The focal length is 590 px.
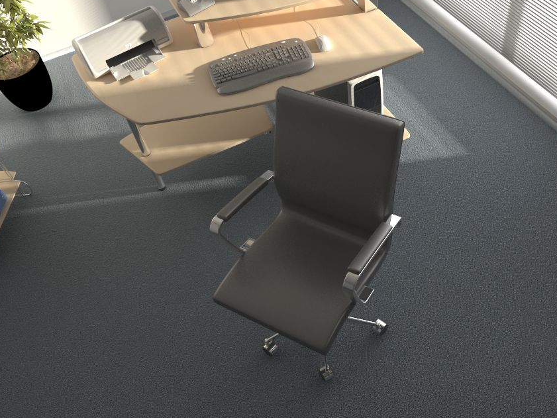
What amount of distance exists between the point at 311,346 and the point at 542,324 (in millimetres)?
1132

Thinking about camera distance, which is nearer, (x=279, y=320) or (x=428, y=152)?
(x=279, y=320)

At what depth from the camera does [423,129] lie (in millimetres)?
3356

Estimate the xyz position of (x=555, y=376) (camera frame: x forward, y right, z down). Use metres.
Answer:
(2.35, 1.13, 0.68)

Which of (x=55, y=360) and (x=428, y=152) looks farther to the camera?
(x=428, y=152)

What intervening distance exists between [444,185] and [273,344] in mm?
1246

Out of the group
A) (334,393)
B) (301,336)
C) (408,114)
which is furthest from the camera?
(408,114)

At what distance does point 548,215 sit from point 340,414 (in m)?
1.43

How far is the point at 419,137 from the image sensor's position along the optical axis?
332 centimetres

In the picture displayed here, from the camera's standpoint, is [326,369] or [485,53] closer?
[326,369]

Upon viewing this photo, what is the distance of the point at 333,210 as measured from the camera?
2.25 metres

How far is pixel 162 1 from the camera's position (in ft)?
14.6

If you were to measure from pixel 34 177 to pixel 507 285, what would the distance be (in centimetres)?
272

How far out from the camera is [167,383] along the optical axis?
102 inches

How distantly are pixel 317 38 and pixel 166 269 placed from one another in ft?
4.45

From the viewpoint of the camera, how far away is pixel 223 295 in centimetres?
220

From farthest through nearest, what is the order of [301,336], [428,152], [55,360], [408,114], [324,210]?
1. [408,114]
2. [428,152]
3. [55,360]
4. [324,210]
5. [301,336]

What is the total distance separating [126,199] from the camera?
334 cm

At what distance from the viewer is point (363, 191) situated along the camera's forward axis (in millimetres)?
2096

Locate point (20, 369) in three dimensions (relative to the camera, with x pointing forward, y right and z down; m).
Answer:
(2.75, -1.19, 0.74)

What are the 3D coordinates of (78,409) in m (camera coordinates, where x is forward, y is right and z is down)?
(2.58, -0.87, 0.87)

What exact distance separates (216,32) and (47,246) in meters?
1.45

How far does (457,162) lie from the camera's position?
3158mm
